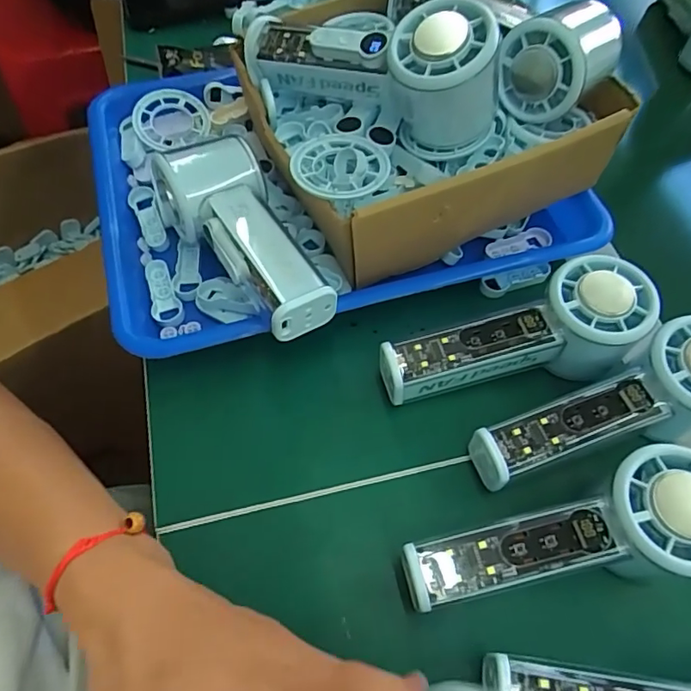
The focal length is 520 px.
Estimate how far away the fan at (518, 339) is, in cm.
29.3
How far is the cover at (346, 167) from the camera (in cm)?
30.5
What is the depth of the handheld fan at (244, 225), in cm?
32.6
